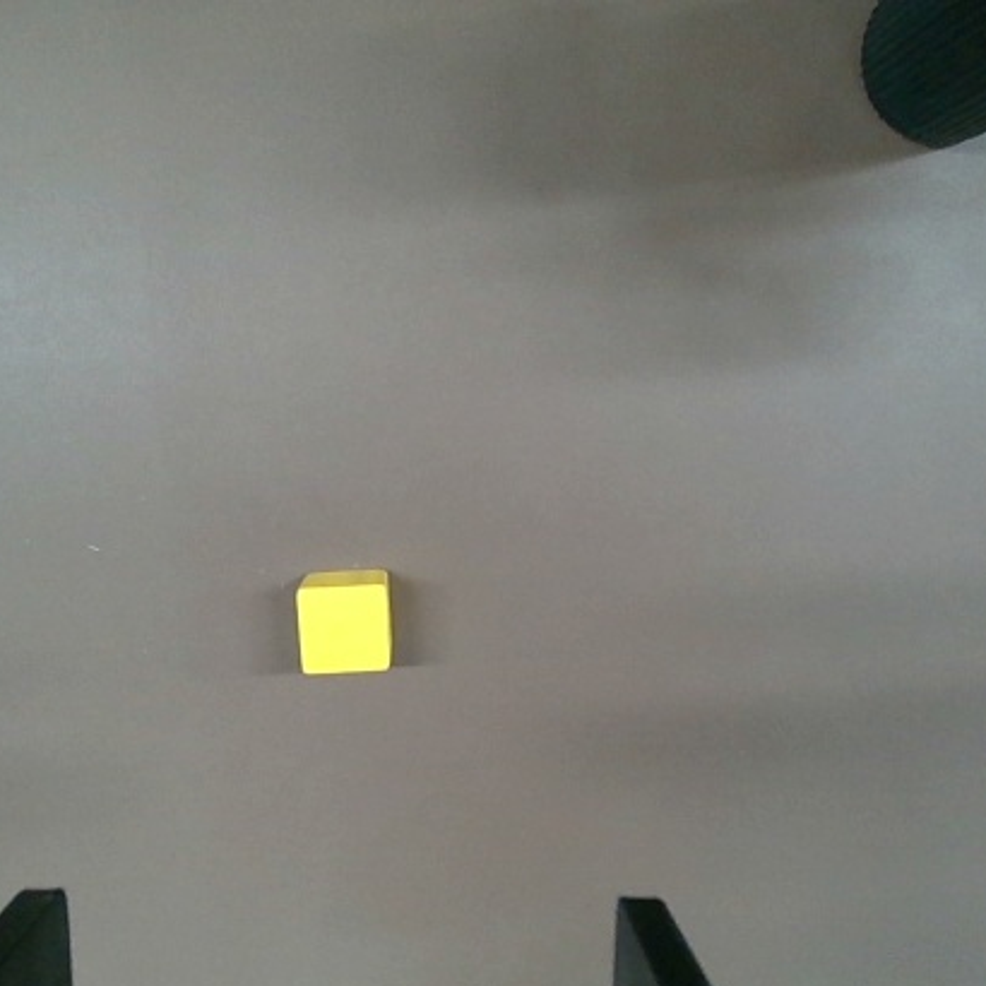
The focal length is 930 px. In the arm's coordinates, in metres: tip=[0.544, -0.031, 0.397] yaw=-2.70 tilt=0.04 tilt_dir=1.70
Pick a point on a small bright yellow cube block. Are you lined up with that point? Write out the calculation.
Small bright yellow cube block: at (345, 602)
Going straight down, the gripper lands at: (396, 576)
Error right in the picture ≈ -0.027 m
Error up in the picture ≈ -0.006 m
Picture right, in the arm's axes = (cos(yaw), sin(yaw)) = (cos(-2.70), sin(-2.70)) = (-0.904, -0.427)
Picture up, in the arm's axes = (-sin(yaw), cos(yaw)) = (0.427, -0.904)
Move = error right * picture right + error up * picture up = -0.027 * (-0.904, -0.427) + (-0.006) * (0.427, -0.904) = (0.022, 0.017) m
New position = tip + move = (0.544, -0.031) + (0.022, 0.017) = (0.566, -0.014) m
Length of the move = sqrt(0.022^2 + 0.017^2) = 0.028 m
Lined up (within 0.02 m)? 0.028 >= 0.02, so no
